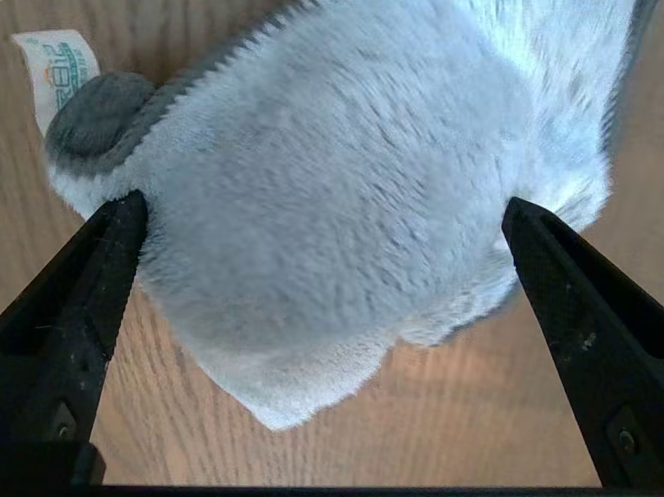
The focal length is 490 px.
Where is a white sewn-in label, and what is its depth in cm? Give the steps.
Location: (56, 67)
Endpoints: (32, 83), (98, 63)
Apparent size = √((98 - 32)² + (83 - 63)²) = 69 px
True size ≈ 2.0 cm
Depth = focal length × true size / apparent size = 490 × 2.0 / 69 = 14.2 cm
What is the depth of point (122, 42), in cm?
13.1
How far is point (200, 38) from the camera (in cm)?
13.0
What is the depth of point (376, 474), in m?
0.250
